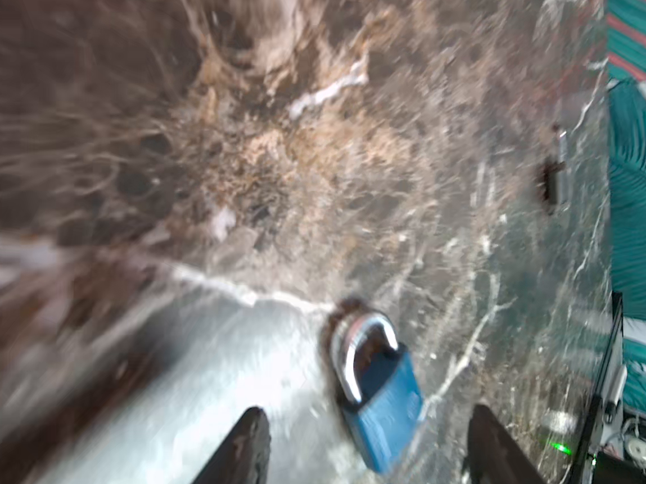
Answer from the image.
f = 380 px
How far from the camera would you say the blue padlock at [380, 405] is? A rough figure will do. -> Somewhere near 6 inches.
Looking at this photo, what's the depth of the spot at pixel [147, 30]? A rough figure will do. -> The depth is 4 inches.
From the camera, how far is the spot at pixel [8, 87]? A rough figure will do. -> Approximately 3 inches.
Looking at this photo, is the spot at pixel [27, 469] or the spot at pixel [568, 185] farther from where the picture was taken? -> Looks like the spot at pixel [568, 185].
